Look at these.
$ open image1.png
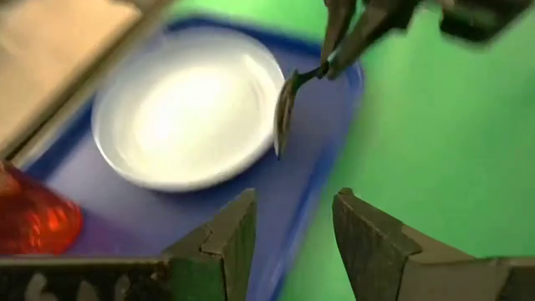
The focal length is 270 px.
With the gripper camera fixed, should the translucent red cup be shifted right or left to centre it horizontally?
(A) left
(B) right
B
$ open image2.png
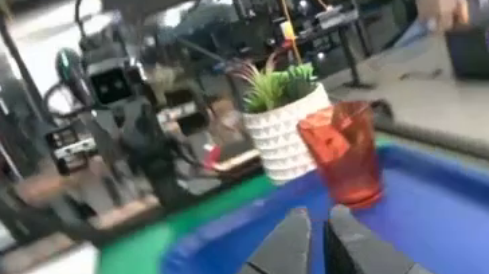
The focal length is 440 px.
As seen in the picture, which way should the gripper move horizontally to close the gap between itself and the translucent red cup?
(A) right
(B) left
A
